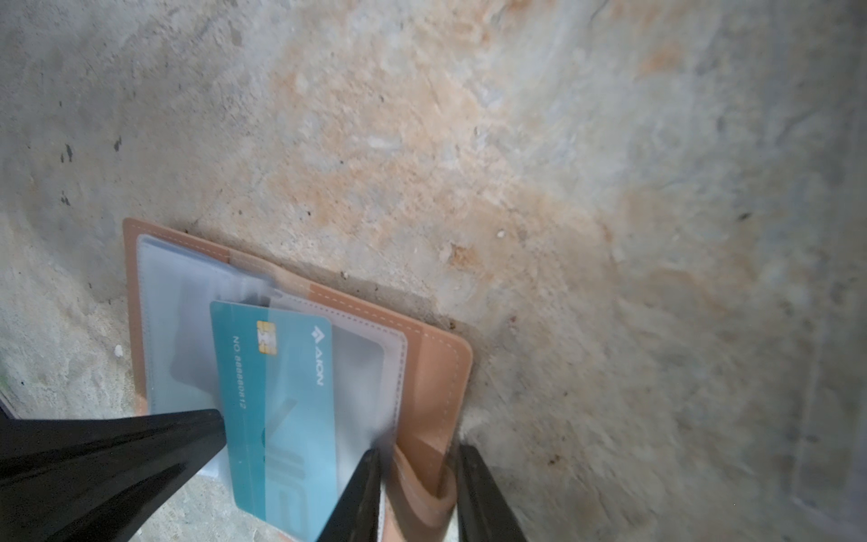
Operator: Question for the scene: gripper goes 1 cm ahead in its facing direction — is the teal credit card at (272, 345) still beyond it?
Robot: yep
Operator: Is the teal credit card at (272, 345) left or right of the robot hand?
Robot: left
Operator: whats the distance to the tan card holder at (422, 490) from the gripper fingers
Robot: approx. 0.9 cm
